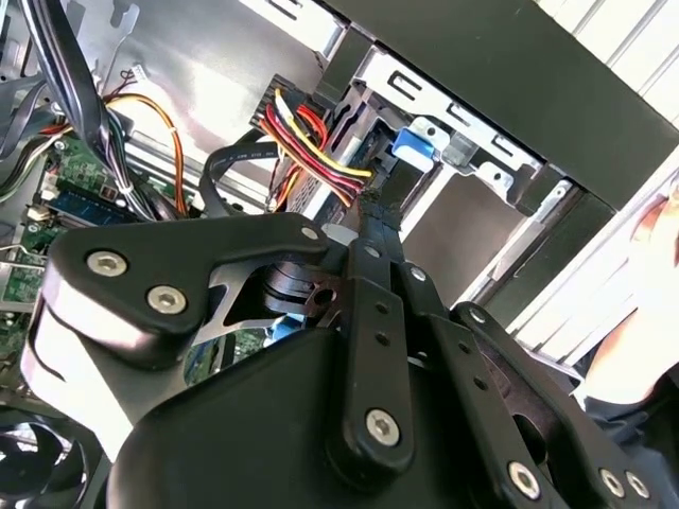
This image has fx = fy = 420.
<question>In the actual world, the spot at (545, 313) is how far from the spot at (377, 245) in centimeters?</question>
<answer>about 35.9 cm</answer>
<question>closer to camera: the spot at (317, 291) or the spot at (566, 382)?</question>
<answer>the spot at (317, 291)</answer>
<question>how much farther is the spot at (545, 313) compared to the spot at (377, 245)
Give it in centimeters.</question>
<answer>about 29.2 cm</answer>
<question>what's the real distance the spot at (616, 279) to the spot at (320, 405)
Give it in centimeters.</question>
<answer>about 44.3 cm</answer>
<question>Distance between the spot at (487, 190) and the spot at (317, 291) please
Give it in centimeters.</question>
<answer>about 16.4 cm</answer>
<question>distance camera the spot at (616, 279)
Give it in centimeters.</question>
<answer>about 41.4 cm</answer>
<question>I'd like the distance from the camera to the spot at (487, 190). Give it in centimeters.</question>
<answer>about 24.4 cm</answer>
